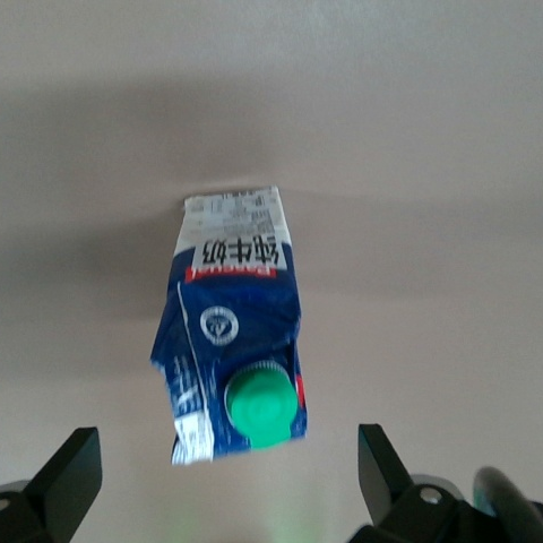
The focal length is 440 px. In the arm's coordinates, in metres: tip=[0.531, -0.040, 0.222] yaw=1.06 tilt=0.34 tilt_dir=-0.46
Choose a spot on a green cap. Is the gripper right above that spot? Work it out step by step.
Green cap: at (260, 406)
Where the gripper would land: (230, 394)
Offset right in the picture ≈ 0.012 m
Offset up in the picture ≈ -0.006 m
Picture right, in the arm's axes = (cos(yaw), sin(yaw)) = (cos(1.06), sin(1.06)) = (0.489, 0.872)
Picture up, in the arm's axes = (-sin(yaw), cos(yaw)) = (-0.872, 0.489)
Move = offset right · picture right + offset up · picture up = 0.012 · (0.489, 0.872) + (-0.006) · (-0.872, 0.489) = (0.011, 0.008) m
Target = tip + move = (0.531, -0.040) + (0.011, 0.008) = (0.542, -0.032) m
Length of the move = √(0.011² + 0.008²) = 0.014 m
Lined up (within 0.02 m)? 0.014 < 0.02, so yes
